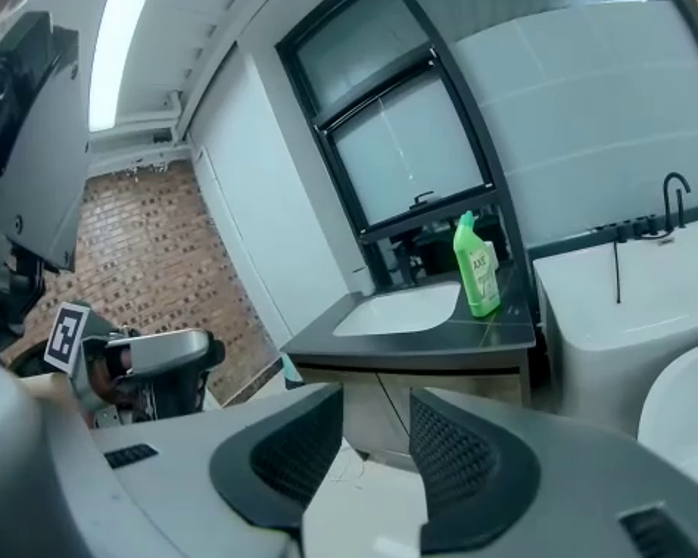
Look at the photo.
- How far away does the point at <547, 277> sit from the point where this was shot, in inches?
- 29.0 inches
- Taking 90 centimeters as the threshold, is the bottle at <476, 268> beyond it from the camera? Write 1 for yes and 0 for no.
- 0
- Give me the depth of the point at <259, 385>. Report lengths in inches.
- 82.3 inches
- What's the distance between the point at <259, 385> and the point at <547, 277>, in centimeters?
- 247.1 centimeters
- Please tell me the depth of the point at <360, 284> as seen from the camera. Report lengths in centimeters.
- 96.8 centimeters
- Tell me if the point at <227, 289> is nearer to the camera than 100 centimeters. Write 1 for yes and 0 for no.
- 0
